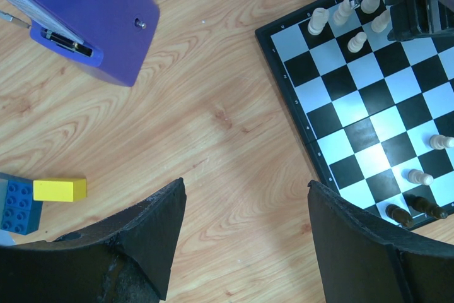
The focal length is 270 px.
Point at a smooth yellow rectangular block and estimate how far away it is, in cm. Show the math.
Position in the image: (58, 189)
Opposite edges: (59, 178), (59, 201)
Apparent size = 201 − 178 = 23 px
Actual size ≈ 2.8 cm
Distance = focal length × actual size ÷ apparent size = 270 × 2.8 ÷ 23 = 32.9 cm
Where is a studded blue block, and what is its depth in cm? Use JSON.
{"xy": [14, 202], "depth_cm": 33.1}
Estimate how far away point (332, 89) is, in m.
0.307
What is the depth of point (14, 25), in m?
0.338
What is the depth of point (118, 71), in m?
0.298
